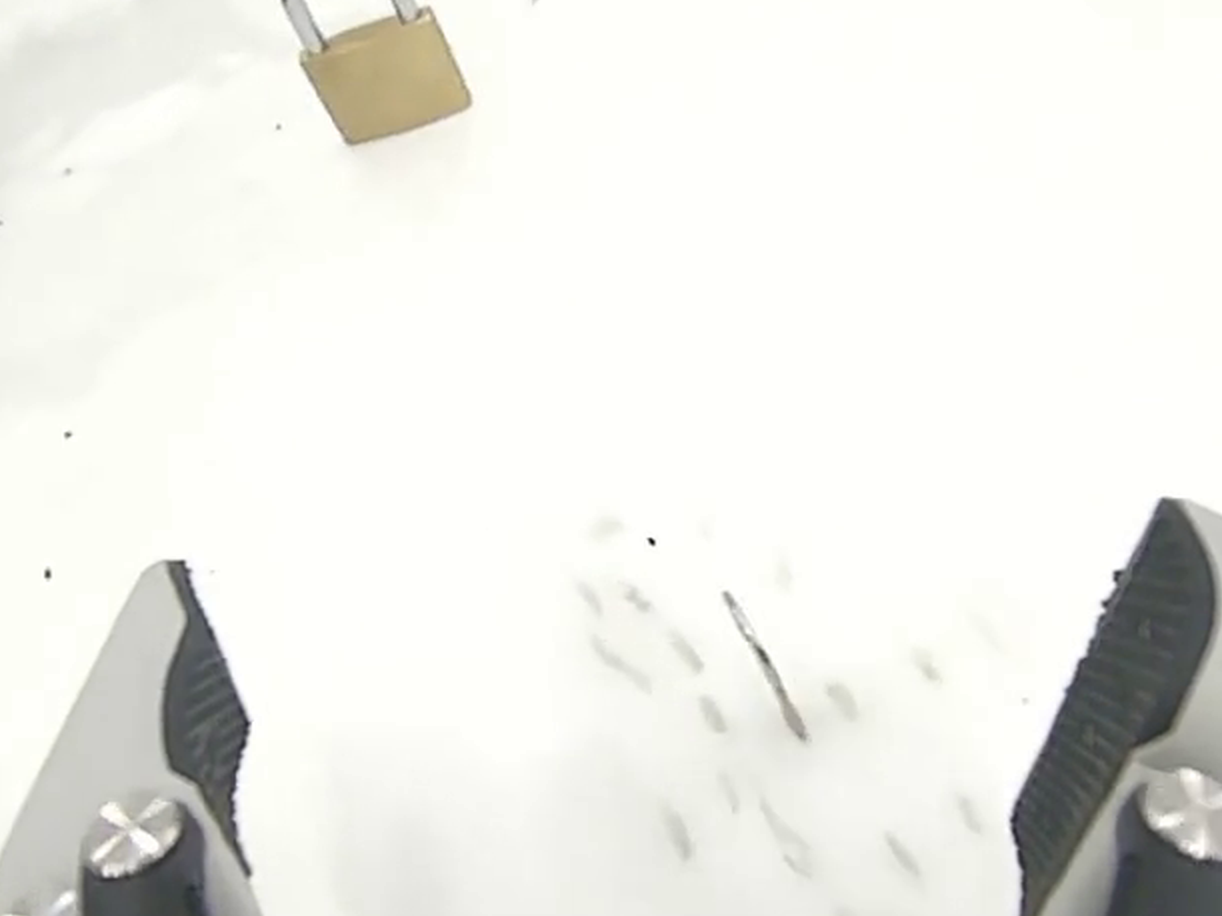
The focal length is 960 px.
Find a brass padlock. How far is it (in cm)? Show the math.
Pixel: (389, 75)
Edges: (300, 58), (419, 6)
Apparent size = sqrt((419 - 300)**2 + (58 - 6)**2) = 130 px
Real size ~ 4.0 cm
Depth = focal length * real size / apparent size = 960 * 4.0 / 130 = 29.5 cm
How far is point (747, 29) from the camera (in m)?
0.291
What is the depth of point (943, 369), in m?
0.208
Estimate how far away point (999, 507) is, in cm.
18.8
